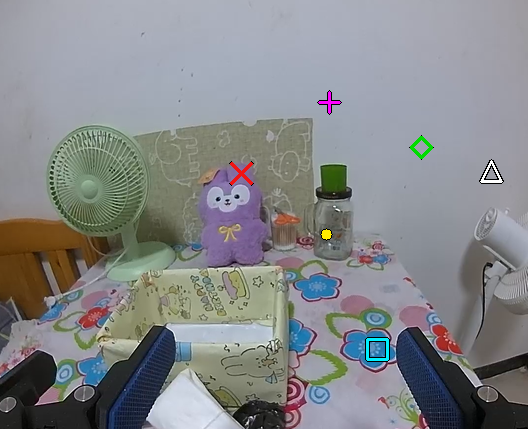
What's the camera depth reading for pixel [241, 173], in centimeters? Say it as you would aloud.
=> Sixty-six centimetres
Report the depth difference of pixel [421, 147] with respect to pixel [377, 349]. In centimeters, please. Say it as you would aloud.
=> Thirty-one centimetres
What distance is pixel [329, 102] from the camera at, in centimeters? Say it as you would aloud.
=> Sixty-four centimetres
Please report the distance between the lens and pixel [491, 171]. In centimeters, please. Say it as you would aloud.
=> Sixty-six centimetres
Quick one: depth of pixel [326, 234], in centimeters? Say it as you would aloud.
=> Fifty-nine centimetres
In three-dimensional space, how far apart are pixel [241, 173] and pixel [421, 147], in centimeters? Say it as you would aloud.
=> Forty-four centimetres
